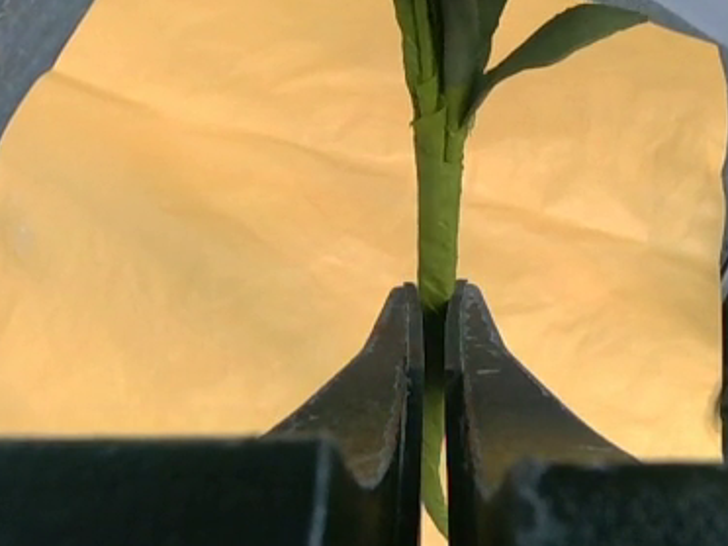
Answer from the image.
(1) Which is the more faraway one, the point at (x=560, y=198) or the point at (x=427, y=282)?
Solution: point at (x=560, y=198)
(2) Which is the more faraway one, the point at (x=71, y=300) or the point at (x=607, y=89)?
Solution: point at (x=607, y=89)
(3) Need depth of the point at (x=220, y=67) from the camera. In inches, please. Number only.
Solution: 25.0
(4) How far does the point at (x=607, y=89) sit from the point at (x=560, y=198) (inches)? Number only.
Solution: 5.2
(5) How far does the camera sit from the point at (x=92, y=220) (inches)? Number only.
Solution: 22.0
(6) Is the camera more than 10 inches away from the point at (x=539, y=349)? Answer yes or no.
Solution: yes
